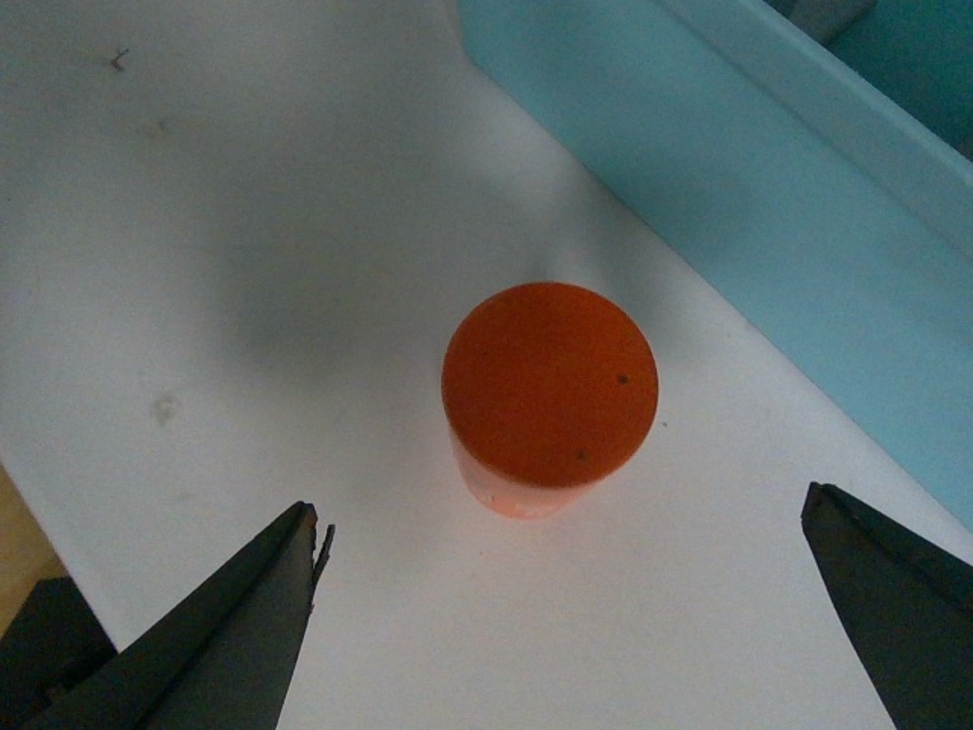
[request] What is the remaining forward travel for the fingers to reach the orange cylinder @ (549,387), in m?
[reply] 0.032 metres.
